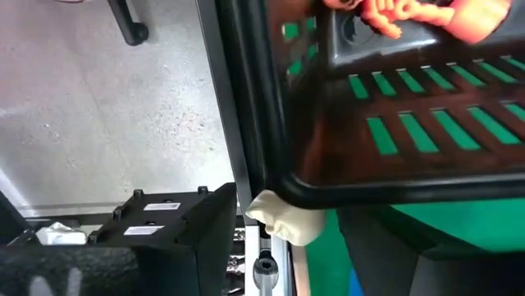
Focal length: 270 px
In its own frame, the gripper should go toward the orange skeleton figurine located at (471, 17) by 0.043 m to the right and 0.063 m up.
